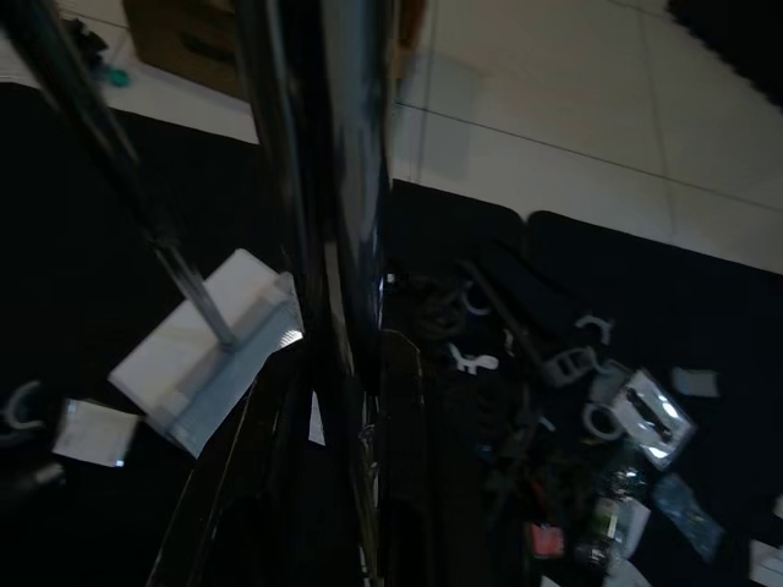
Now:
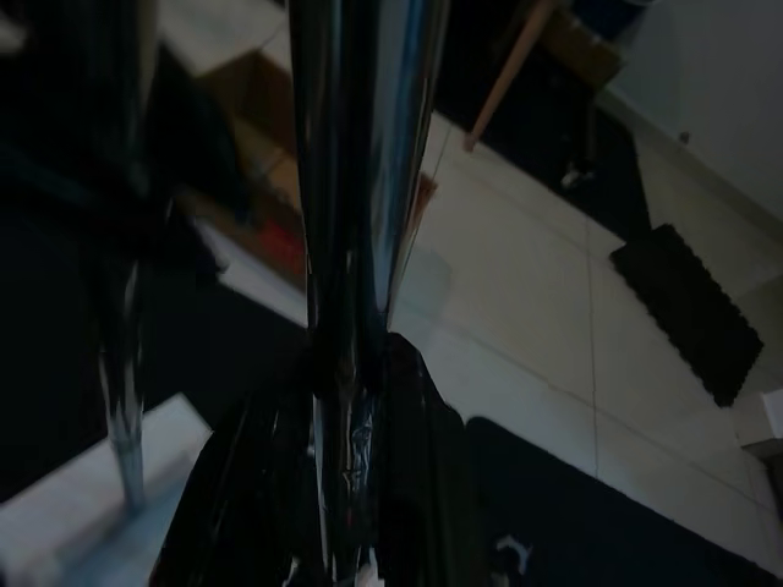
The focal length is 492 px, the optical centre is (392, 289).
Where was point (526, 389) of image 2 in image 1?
[586, 174]
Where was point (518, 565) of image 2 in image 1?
[601, 337]
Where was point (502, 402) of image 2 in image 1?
[561, 193]
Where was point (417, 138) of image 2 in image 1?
on the gripper
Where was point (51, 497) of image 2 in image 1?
[158, 349]
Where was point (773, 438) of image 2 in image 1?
out of view
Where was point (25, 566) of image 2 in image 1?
[157, 402]
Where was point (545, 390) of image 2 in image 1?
[607, 171]
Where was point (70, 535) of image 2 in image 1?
[184, 374]
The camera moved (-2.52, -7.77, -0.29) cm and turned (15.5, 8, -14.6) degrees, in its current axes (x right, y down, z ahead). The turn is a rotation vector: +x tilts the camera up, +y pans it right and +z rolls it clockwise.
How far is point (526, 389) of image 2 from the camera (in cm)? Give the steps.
In image 1: (586, 174)
Lens distortion: small
Corrected for the turn = (586, 174) rotated by (-15.5, -8, 14.6) degrees = (513, 351)
Shift in y = 351 - 389 = -38 px
Pixels from centre = 351 - 289 = 62 px
Depth = (focal length * move down - pixels from centre * move ahead) / shift = (492 * (-7.77) - 62 * (-0.29)) / (-38) = (-3822.84 - (-17.98)) / (-38) = -3804.86 / (-38) = 100.1 cm
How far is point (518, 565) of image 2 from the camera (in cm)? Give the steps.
In image 1: (601, 337)
Lens distortion: small
Corrected for the turn = (601, 337) rotated by (-15.5, -8, 14.6) degrees = (501, 517)
Shift in y = 517 - 565 = -48 px
Pixels from centre = 517 - 289 = 228 px
Depth = (focal length * move down - pixels from centre * move ahead) / shift = (492 * (-7.77) - 228 * (-0.29)) / (-48) = (-3822.84 - (-66.12)) / (-48) = -3756.72 / (-48) = 78.3 cm
